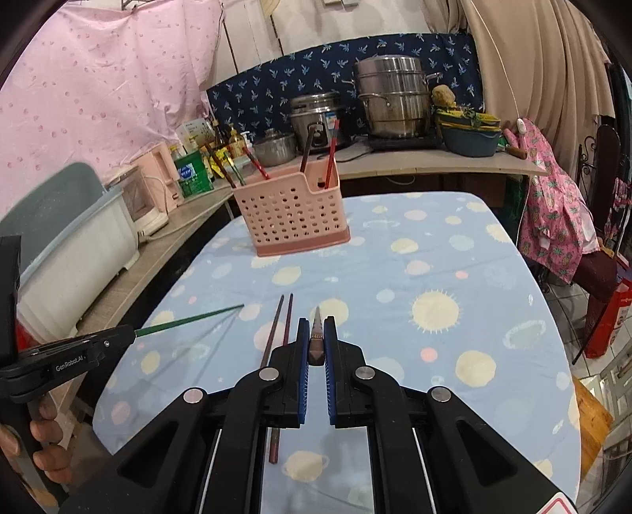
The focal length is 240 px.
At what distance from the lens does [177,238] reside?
20.34 inches

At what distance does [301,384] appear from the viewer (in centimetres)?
7.2

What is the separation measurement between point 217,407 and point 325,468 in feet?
0.590

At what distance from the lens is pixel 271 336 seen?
310 mm

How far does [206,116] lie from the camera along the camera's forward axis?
1123 millimetres

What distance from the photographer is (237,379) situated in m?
0.268

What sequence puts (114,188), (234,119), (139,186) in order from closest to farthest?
(114,188) < (139,186) < (234,119)

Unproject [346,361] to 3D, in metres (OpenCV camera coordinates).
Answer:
(0.010, 0.034, 0.082)

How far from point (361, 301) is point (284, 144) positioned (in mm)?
824

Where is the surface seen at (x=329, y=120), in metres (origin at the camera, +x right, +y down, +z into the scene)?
(0.047, -0.579, 0.855)

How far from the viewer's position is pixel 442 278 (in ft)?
1.036

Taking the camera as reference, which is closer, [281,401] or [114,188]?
[281,401]

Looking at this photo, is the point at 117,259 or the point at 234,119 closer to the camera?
the point at 117,259

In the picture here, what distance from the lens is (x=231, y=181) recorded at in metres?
0.402

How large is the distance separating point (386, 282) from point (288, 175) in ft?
0.734

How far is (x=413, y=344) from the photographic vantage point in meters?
0.253

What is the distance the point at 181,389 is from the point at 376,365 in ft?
0.849
